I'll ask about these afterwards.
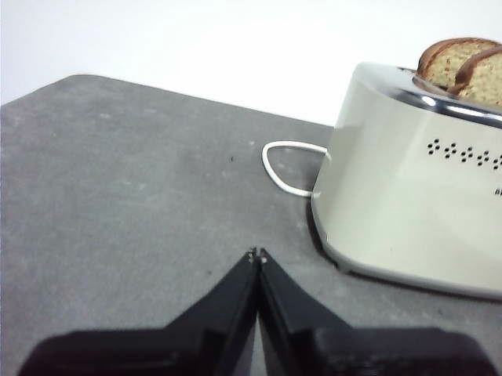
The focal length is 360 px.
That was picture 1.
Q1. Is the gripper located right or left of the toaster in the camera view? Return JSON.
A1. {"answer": "left"}

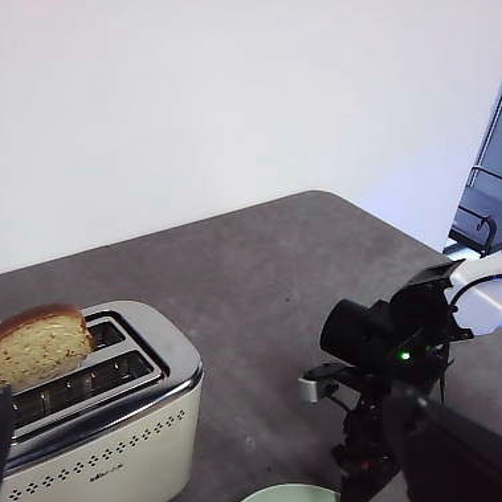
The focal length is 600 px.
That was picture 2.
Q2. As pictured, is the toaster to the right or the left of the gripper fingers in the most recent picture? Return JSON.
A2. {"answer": "left"}

